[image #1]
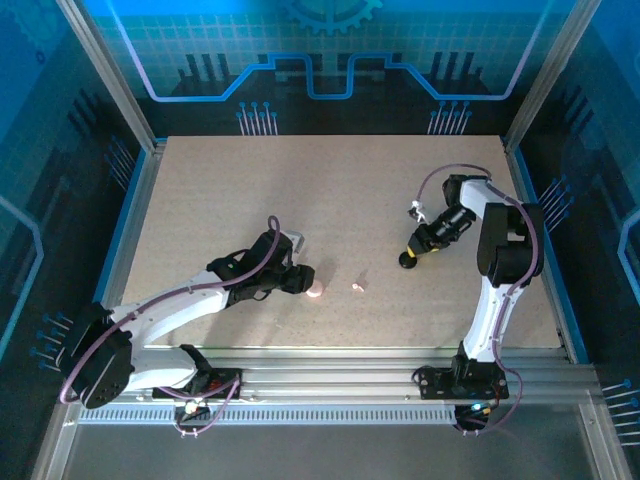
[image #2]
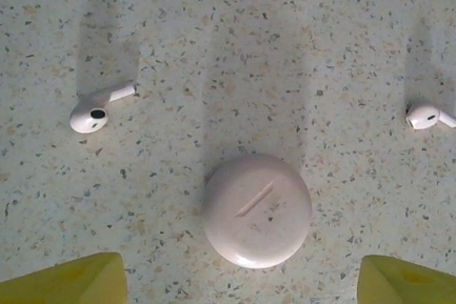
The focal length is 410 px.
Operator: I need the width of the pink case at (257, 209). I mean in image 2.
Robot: 4.7 centimetres.
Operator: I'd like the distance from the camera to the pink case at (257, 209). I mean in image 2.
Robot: 17.2 centimetres.
